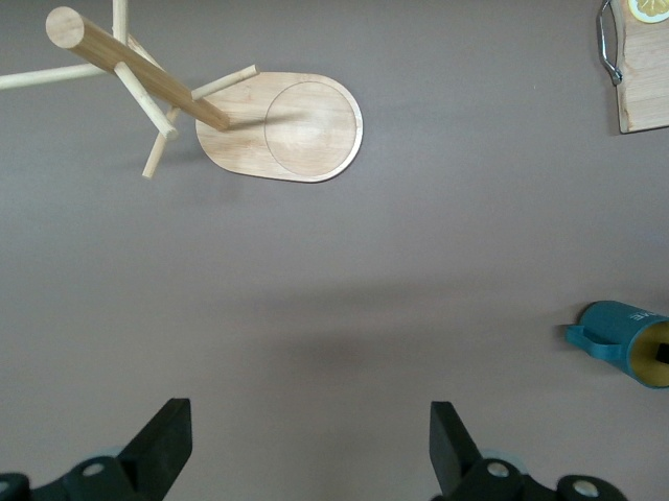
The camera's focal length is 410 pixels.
Q: How far is the post at 70,30 beyond where the jaws currently end, along the gripper axis? (Unit: inches)
A: Still 3.9 inches.
Q: How far is the handle at 600,350 beyond where the jaws currently end, along the gripper axis? (Unit: inches)
A: Still 11.3 inches.
Q: Operator question: is the handle at 600,350 to the gripper's left in this view?
A: no
Q: Which direction along the image's vertical axis must the gripper shift to point at the post at 70,30?
A: It's up.
Q: Left or right of the claw is the post at 70,30?
A: Looks like left.
